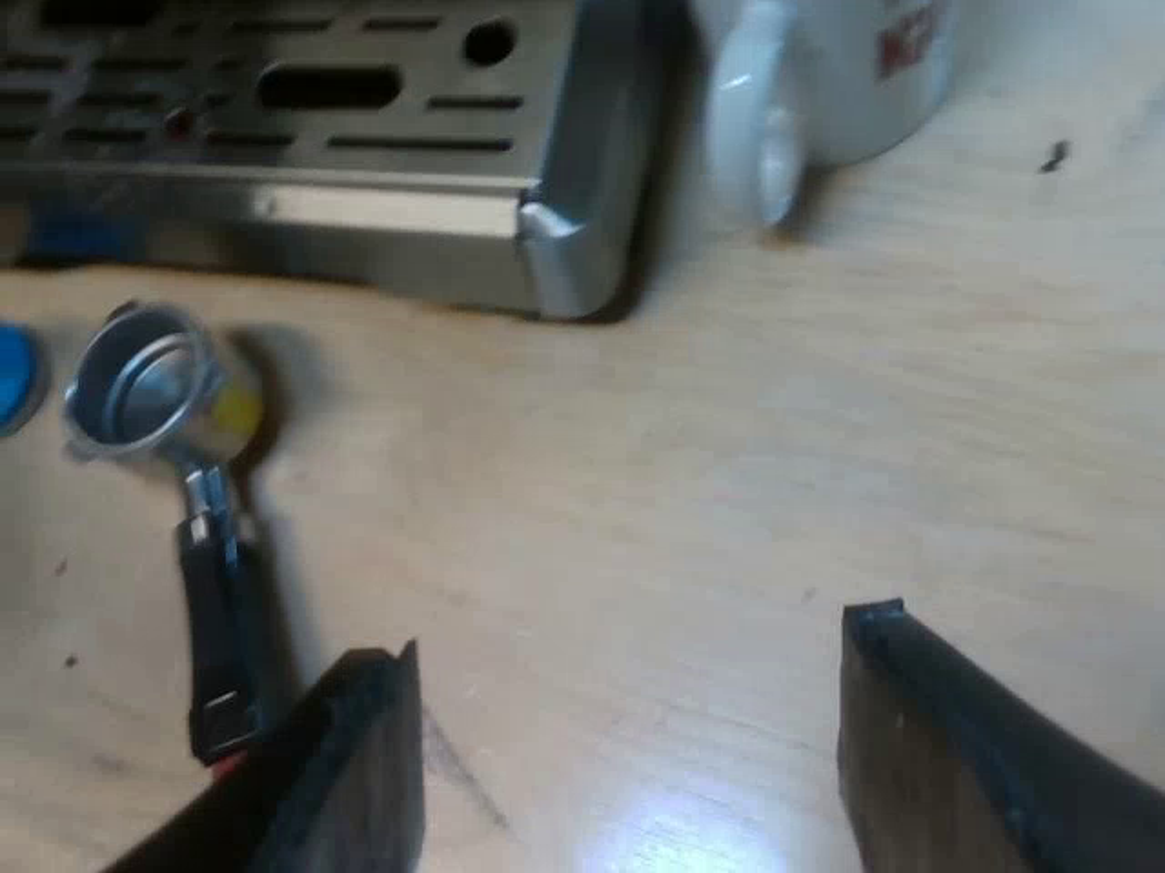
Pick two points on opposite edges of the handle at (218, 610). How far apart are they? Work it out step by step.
True size ≈ 8.0 cm
Opposite edges: (213, 520), (228, 756)
Size in the image = √((228 - 213)² + (756 - 520)²) = 236 px
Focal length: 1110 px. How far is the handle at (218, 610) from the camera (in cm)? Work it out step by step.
Distance = focal length × true size / size in the image = 1110 × 8.0 / 236 = 37.6 cm
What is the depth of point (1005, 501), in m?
0.329
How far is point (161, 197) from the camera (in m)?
0.391
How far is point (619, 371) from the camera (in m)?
0.377
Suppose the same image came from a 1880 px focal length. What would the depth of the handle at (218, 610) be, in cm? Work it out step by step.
Distance = focal length × true size / size in the image = 1880 × 8.0 / 236 = 63.7 cm
